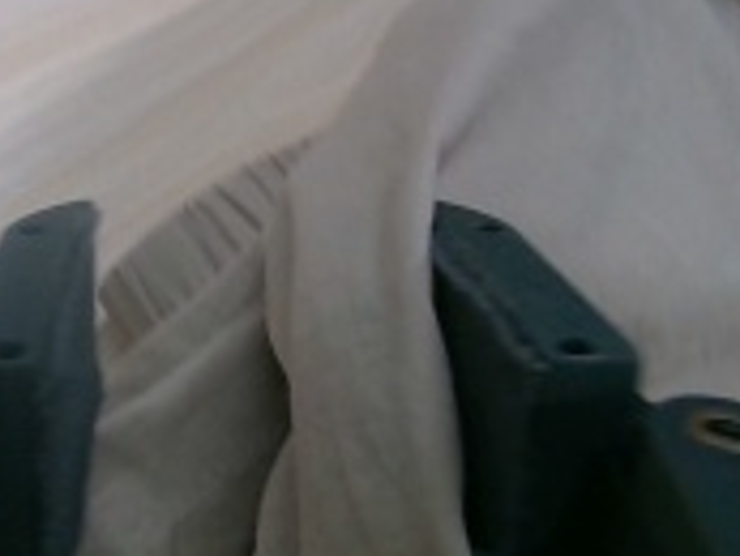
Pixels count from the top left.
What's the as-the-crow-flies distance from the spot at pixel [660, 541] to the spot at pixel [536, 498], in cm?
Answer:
1 cm.
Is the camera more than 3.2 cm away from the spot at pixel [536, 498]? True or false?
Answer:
True.
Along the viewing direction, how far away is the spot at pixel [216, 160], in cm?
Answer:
23 cm.
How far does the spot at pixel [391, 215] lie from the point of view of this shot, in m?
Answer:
0.10 m.
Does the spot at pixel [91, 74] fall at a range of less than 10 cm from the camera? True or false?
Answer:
False.
